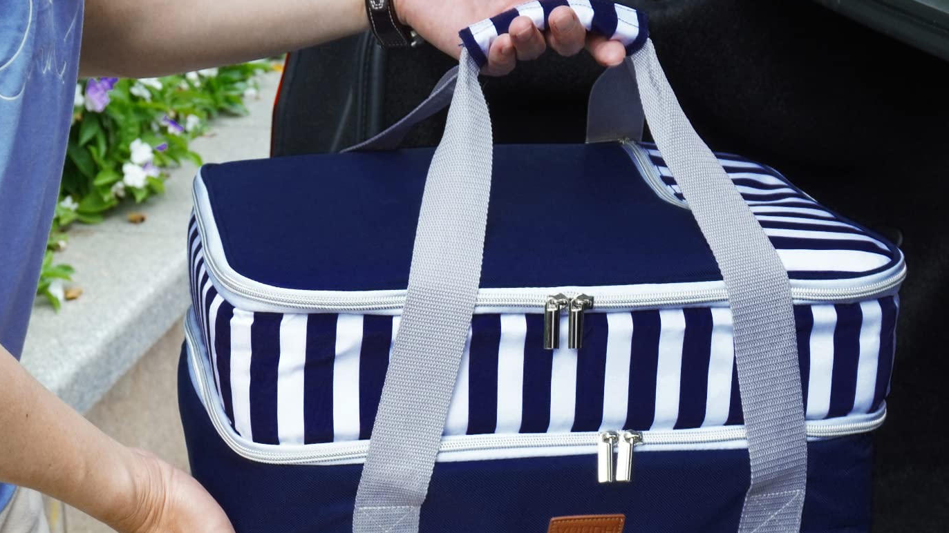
Input: distance from camera to the insulated casserole carrier bag seen at <533, 362>? Answer in a sentence.
Output: Its depth is about 1.042 m.
Input: Tell me which of the spot at pixel <343, 91> and the upper compartment zipper seen at <497, 295> sits nearer to the lens. Answer in a sentence.
Output: The upper compartment zipper seen at <497, 295> is closest.
Input: please estimate depth for the lower compartment zipper seen at <511, 442>
Tell me briefly.
Output: Around 1.053 m.
Input: In this picture, how far from the camera is the spot at pixel <857, 112>? Answer in a sentence.
Output: The spot at pixel <857, 112> sits about 1.417 m away.
Input: what depth is the spot at pixel <12, 236> at
Answer in a sentence.
Output: Its depth is about 1.051 m.
